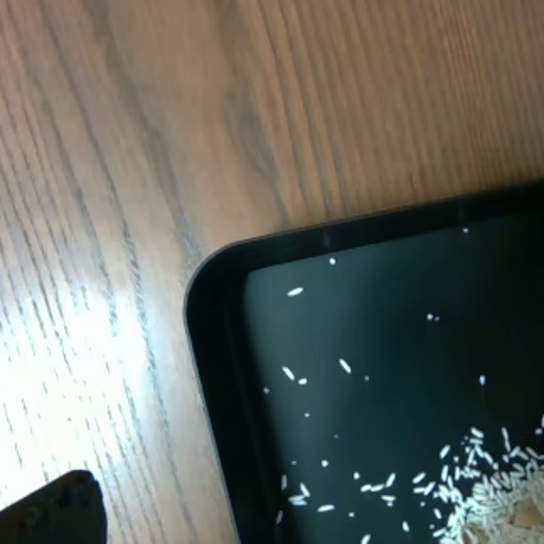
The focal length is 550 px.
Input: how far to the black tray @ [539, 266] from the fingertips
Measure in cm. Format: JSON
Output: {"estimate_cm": 18.0}
